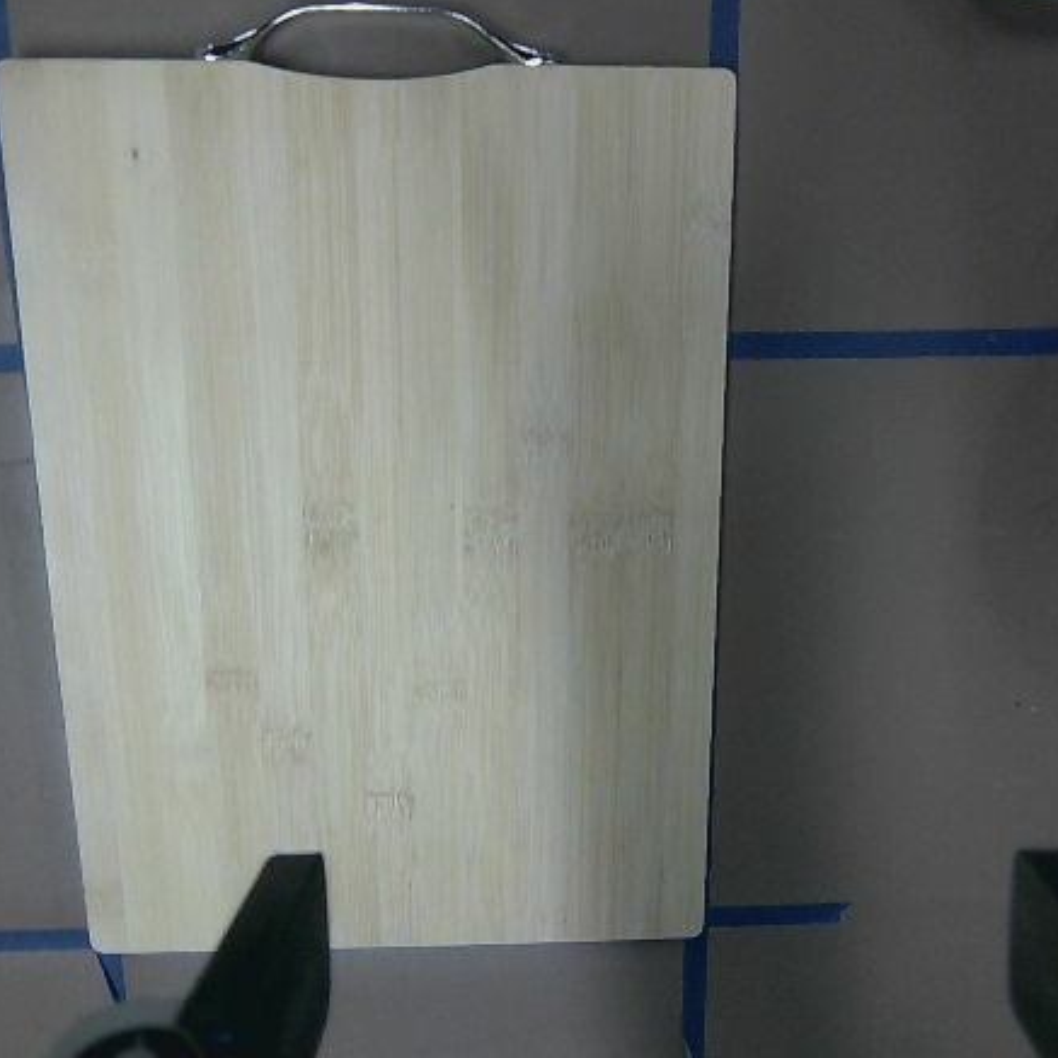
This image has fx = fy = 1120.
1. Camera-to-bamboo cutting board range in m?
Roughly 0.384 m
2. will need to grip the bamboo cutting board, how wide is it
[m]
Roughly 0.239 m
